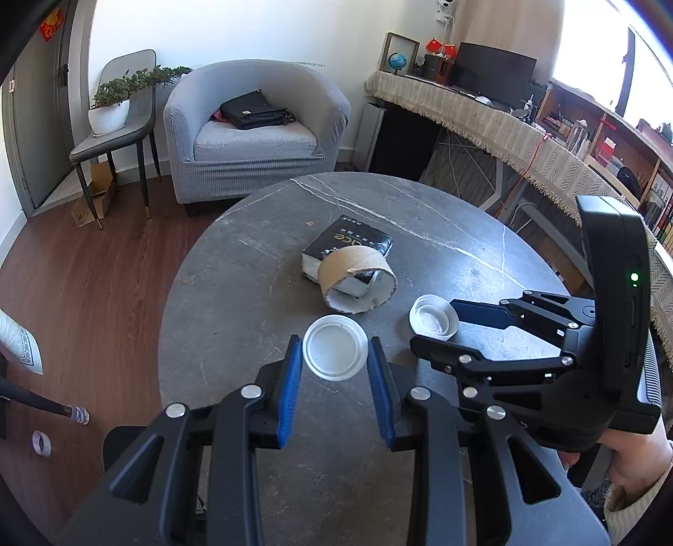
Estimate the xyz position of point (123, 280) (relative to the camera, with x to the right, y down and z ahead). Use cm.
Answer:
(-77.7, 0.8, 72.1)

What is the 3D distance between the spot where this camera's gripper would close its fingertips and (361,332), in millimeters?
18

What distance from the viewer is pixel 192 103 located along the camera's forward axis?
2.227ft

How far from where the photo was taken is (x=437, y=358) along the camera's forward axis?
14.2 cm

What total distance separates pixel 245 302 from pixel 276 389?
0.11 meters

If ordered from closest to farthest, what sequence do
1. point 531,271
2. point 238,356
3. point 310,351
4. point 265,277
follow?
point 310,351, point 238,356, point 265,277, point 531,271

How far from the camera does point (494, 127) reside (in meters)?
0.70

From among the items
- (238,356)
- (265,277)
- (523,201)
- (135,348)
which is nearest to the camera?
(238,356)

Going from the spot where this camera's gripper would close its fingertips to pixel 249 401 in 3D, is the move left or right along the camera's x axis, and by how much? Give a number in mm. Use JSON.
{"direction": "left", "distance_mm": 26}

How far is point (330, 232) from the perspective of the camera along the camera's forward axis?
0.20 meters

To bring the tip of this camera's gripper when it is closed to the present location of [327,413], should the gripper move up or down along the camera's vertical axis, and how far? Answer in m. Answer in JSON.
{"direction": "down", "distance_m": 0.042}

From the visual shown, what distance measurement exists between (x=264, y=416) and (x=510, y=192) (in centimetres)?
130.6

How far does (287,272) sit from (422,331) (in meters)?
0.11

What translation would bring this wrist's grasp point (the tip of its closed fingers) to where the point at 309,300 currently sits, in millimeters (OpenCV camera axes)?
(-18, -18, 55)

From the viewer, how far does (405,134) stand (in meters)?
1.34

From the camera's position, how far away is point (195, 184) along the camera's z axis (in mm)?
845

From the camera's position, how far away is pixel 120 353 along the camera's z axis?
55.3 centimetres

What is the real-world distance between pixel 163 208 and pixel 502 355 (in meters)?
1.35

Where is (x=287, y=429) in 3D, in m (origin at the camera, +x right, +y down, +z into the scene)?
(-0.015, 0.048, 0.072)

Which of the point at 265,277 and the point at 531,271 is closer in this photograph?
the point at 265,277

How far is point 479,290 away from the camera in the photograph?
0.23 m

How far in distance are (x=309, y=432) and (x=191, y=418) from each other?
79 millimetres

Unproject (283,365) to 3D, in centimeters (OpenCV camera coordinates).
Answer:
(-2.0, 3.3, 9.4)

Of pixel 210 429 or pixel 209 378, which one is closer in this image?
pixel 210 429

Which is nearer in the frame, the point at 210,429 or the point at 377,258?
the point at 210,429

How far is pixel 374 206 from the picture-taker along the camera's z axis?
29.5cm

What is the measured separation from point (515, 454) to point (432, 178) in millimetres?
1738
